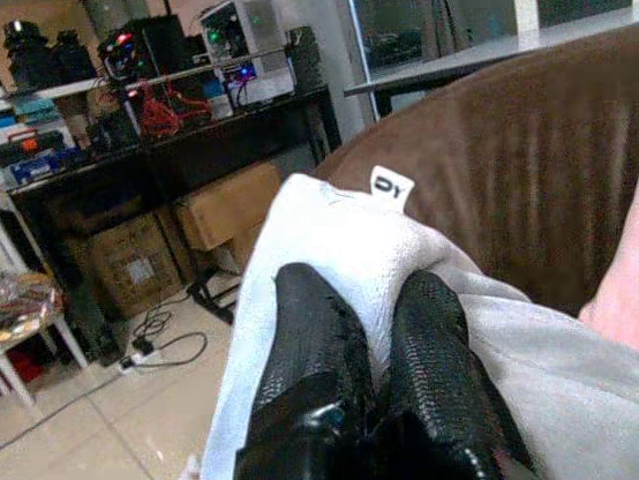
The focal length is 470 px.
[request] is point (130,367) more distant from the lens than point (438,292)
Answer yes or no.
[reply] yes
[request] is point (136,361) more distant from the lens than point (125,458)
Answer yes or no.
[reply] yes
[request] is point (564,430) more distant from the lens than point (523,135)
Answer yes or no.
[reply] no
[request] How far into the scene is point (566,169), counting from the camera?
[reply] 59.0 centimeters
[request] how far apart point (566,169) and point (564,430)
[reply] 59.1 centimeters
